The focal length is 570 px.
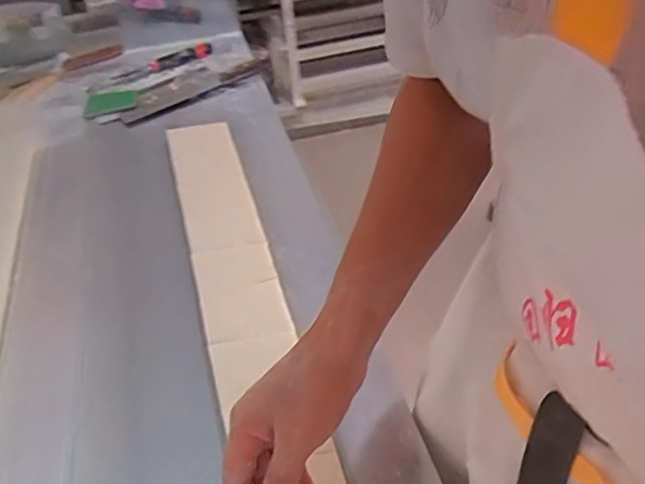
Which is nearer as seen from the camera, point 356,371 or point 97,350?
point 356,371

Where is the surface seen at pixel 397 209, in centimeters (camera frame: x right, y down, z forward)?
(5.7, -2.5, 43.5)

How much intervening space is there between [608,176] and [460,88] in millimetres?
110

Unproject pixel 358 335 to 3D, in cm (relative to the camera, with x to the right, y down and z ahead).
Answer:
(2.6, 6.8, 41.2)

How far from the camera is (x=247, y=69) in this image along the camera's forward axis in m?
1.210

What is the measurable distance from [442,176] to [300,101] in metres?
2.241

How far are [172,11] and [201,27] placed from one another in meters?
0.073

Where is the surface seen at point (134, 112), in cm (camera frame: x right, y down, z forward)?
(-37.0, -25.4, 112.0)

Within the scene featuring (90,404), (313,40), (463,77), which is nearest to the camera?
(463,77)

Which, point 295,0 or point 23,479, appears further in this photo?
point 295,0

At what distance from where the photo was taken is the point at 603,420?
1.064ft

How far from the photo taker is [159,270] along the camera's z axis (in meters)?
0.873

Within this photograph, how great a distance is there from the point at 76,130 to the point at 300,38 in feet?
5.373

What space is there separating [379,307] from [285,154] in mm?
657

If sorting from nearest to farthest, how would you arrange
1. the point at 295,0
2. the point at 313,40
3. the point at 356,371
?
the point at 356,371 → the point at 295,0 → the point at 313,40

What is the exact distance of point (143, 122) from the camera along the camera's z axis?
109.6 cm

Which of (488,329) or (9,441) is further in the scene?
(9,441)

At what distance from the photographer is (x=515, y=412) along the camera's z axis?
0.407 meters

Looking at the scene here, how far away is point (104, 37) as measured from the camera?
4.815 ft

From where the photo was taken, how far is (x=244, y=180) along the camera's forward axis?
3.008 feet

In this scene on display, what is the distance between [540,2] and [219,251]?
23.78 inches

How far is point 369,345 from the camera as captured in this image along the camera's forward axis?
0.429 m

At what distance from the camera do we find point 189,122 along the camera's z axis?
1082mm
